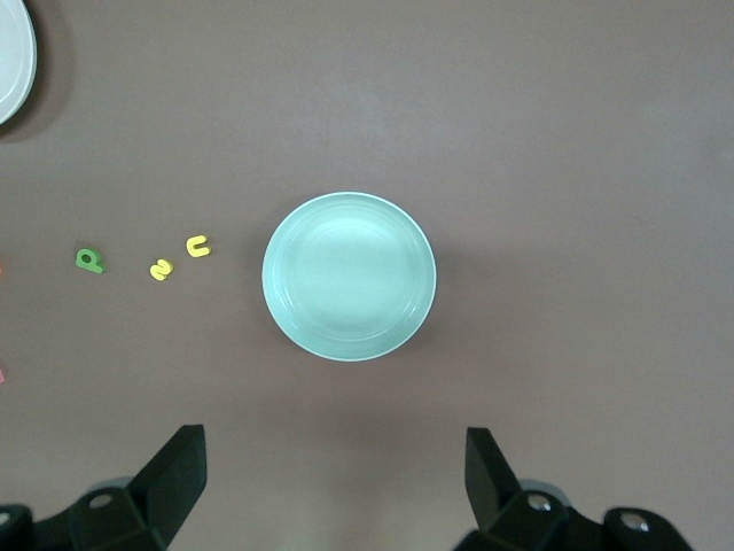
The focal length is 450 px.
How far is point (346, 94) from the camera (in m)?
0.487
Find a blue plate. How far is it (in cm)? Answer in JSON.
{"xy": [350, 264], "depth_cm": 52.4}
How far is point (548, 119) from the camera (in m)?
0.490
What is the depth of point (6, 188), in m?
0.515
